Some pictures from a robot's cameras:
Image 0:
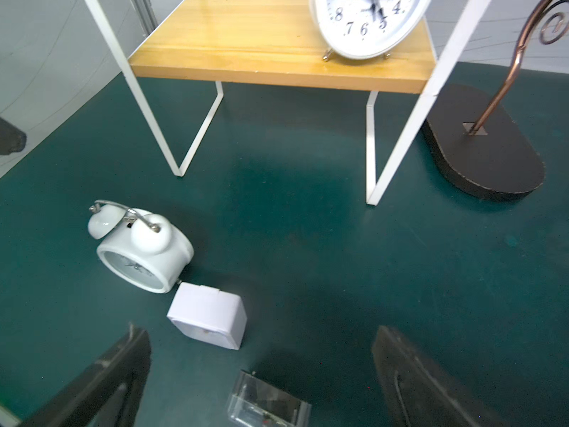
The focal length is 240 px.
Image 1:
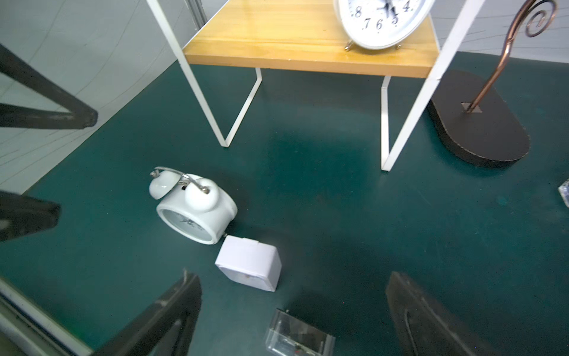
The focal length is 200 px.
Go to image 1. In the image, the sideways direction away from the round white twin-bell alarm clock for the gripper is right.
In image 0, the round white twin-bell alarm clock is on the left.
